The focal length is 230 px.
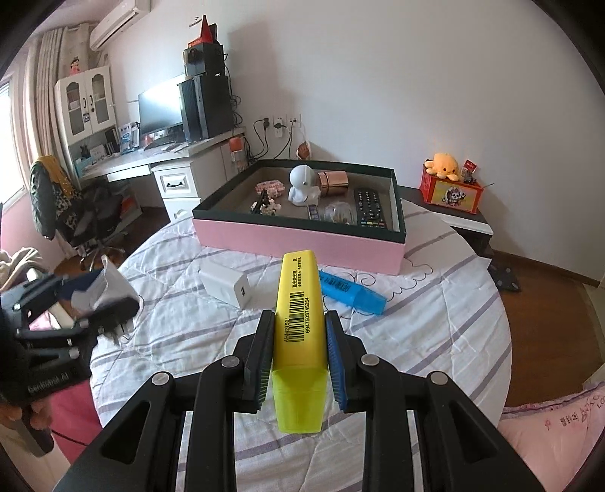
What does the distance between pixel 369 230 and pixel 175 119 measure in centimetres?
153.6

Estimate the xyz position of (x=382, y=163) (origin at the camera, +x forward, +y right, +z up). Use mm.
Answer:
(1174, 477, 540)

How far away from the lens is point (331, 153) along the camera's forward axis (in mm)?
1232

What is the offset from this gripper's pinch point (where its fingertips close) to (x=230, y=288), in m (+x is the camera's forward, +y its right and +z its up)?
(0.088, -0.066, 0.008)

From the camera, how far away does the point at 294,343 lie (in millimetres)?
98

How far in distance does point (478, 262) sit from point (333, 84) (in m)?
1.170

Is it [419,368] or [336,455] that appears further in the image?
[419,368]

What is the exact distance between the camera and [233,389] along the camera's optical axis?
0.218 feet

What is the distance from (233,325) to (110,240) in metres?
2.088

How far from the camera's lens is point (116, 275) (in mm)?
157

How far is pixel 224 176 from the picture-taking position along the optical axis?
1190 millimetres

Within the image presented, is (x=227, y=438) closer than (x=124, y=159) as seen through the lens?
Yes

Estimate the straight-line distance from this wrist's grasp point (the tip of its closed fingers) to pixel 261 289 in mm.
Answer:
131

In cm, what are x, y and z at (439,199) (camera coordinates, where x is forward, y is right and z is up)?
(100.4, 72.1, 30.7)

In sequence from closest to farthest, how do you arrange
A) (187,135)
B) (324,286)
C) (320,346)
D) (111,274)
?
1. (320,346)
2. (111,274)
3. (324,286)
4. (187,135)

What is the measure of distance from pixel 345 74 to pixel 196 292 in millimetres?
1256

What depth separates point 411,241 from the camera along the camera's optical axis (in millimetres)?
302

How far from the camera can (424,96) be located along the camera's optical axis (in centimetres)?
85.5

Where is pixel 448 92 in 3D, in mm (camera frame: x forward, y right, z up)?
(785, 788, 871)

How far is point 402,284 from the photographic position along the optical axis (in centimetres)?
24.4

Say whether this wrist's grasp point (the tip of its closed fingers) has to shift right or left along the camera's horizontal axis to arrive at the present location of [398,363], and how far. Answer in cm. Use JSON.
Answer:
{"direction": "right", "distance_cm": 8.5}

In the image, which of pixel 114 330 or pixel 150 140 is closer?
pixel 114 330

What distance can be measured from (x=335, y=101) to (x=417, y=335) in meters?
1.243

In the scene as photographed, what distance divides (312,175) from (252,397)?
0.344 metres

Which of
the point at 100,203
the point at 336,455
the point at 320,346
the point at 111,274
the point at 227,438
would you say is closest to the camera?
the point at 227,438

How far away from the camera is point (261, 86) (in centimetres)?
106.5

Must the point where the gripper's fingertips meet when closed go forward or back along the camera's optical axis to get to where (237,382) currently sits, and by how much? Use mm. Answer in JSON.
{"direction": "back", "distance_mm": 59}
